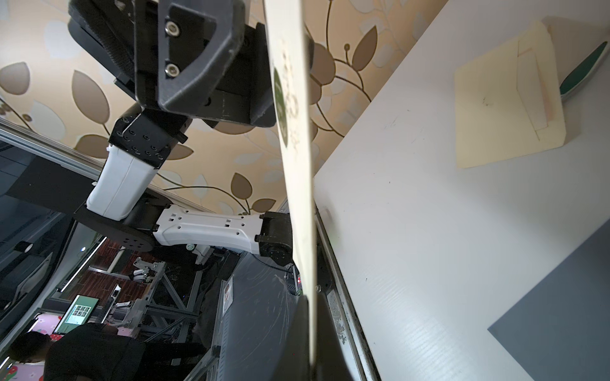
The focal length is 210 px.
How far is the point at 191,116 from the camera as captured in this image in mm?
164

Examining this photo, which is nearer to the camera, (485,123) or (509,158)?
(509,158)

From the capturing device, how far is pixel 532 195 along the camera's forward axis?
245 millimetres

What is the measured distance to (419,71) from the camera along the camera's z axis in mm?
505

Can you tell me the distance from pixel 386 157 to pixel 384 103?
177 mm

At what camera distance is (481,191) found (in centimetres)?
28.9

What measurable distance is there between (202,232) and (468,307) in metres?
0.427

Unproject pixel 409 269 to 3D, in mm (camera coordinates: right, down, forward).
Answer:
(150, 115, 321)

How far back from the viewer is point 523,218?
24.3 cm

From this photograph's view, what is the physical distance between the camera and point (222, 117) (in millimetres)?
178

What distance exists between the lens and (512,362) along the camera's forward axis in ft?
0.669

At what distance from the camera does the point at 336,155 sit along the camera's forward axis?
0.651 metres

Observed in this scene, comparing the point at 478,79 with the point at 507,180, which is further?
the point at 478,79

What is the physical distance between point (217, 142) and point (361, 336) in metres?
0.597

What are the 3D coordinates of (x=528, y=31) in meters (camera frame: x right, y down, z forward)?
(0.342, -0.227, 0.333)

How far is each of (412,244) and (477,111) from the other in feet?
0.738

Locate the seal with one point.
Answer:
[281,105]

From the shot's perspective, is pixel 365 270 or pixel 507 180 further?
pixel 365 270

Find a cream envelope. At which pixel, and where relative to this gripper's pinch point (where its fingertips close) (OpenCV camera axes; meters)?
(505, 105), offset (0.285, -0.161, 0.216)
